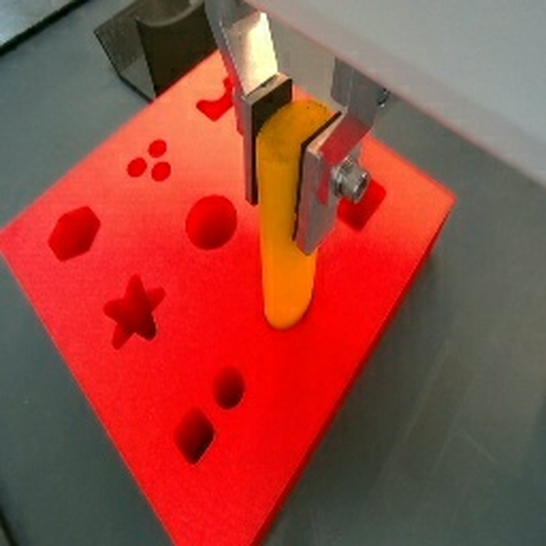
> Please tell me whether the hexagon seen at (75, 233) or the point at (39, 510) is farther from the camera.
The hexagon seen at (75, 233).
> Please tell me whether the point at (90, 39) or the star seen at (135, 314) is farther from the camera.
The point at (90, 39).
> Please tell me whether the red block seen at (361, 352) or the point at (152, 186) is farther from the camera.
The point at (152, 186).
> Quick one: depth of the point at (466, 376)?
Around 22.6cm.
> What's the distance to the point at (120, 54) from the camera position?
Around 37.7cm.
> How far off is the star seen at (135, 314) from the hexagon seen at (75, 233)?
Around 7.4cm.
